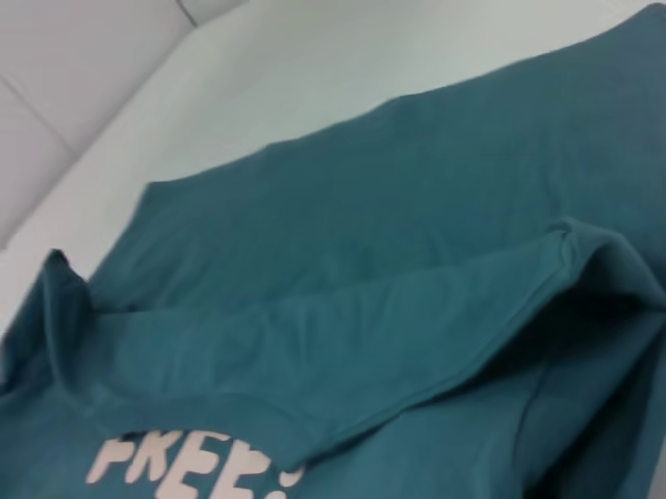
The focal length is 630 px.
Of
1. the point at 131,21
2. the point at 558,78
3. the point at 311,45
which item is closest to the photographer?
the point at 558,78

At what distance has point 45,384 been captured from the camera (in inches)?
19.08

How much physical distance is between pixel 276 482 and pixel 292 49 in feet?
2.06

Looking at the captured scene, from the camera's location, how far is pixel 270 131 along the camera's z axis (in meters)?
0.65

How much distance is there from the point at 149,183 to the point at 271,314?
1.317 feet

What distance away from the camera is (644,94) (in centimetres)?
37.2

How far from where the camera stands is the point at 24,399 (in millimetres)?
484

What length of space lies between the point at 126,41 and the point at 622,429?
109.6 cm

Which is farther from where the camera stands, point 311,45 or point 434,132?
point 311,45

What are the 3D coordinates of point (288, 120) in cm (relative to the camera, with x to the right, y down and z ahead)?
(-5.1, -13.6, 64.7)

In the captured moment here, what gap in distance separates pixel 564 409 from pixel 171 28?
1140 millimetres

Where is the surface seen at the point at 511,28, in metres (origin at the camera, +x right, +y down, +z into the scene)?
(0.142, -0.185, 0.526)

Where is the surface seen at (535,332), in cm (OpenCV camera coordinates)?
(8.8, 3.5, 28.2)

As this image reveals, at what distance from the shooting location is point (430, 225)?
0.39 meters

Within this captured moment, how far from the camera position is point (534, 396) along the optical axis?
259 millimetres

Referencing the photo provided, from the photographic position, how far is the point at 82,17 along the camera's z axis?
1.05 m

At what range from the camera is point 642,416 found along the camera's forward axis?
0.797 ft

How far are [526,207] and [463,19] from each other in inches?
11.99

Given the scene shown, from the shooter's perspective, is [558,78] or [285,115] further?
[285,115]

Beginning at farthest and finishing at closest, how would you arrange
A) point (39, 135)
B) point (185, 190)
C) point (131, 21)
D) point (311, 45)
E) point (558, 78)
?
point (131, 21) > point (39, 135) > point (311, 45) > point (185, 190) > point (558, 78)

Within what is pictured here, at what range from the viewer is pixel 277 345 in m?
0.37

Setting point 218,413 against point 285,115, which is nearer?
point 218,413

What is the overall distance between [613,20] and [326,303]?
11.41 inches
